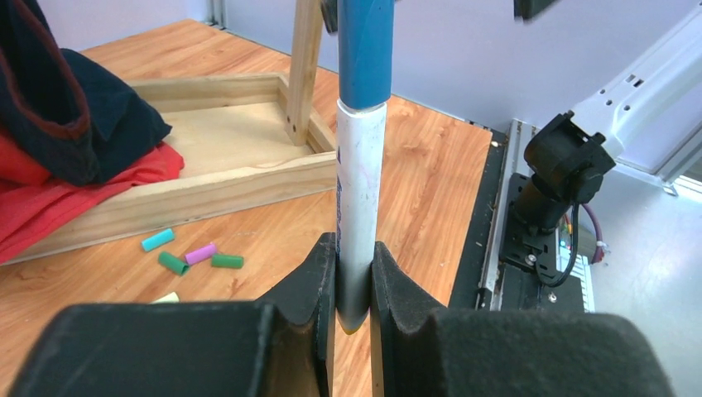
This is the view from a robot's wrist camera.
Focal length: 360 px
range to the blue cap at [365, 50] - 73 mm
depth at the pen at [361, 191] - 95 mm
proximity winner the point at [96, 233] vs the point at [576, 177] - The point at [96, 233]
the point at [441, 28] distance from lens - 681 mm
